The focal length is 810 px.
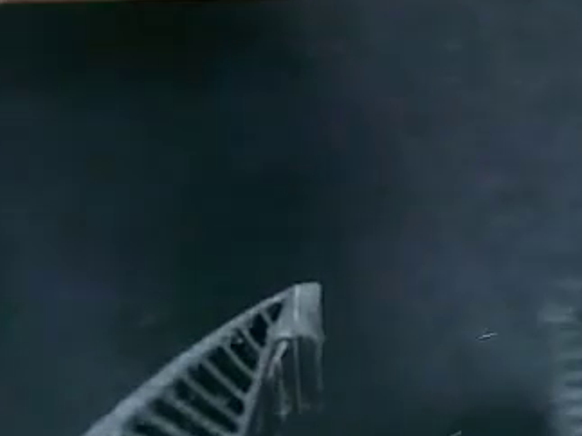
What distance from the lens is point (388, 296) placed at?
0.968 ft

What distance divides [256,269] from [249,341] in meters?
0.18

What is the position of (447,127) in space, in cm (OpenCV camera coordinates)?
(5.9, -3.5, 30.4)

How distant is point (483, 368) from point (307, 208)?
88 millimetres

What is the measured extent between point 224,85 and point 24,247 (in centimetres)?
8.7

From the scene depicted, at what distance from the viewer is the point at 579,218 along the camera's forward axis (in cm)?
30.3

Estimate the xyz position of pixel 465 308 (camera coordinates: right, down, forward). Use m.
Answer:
(0.064, 0.034, 0.296)

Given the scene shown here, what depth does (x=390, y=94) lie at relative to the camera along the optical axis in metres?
0.30

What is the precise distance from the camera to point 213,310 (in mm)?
290

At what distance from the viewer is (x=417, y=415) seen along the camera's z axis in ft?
0.95

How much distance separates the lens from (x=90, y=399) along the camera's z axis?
0.28 m

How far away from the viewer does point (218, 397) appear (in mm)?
101

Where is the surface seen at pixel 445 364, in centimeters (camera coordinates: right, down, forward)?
(5.6, 5.4, 29.3)

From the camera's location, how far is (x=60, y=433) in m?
0.28

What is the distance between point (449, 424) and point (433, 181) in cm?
9.0

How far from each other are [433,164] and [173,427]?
0.729ft

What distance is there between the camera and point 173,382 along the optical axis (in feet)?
0.33
